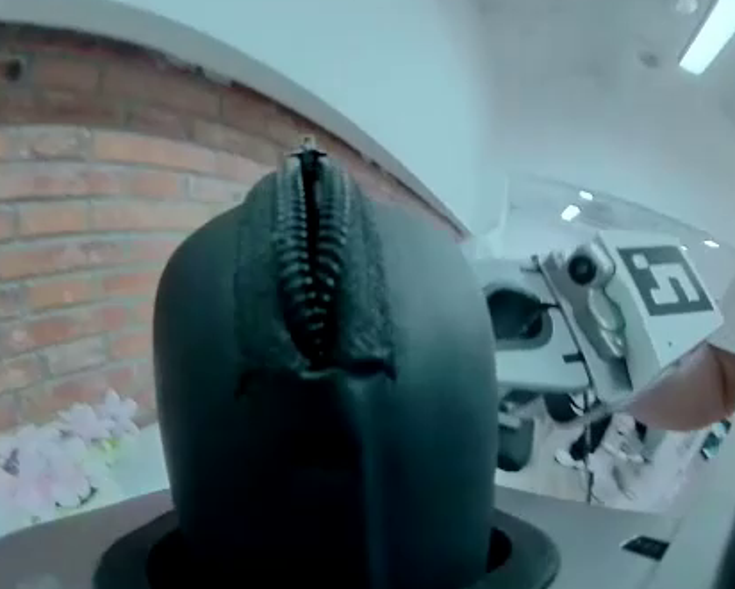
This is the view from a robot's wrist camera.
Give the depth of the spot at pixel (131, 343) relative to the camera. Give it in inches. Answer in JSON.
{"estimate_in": 15}
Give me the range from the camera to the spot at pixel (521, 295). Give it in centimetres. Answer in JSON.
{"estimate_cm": 17}
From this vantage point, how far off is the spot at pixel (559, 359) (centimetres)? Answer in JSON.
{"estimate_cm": 14}
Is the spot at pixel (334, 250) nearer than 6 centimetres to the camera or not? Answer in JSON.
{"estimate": false}
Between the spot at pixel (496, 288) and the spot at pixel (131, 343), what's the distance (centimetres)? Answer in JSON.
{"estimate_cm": 58}
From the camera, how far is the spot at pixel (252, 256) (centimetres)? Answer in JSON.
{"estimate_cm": 7}
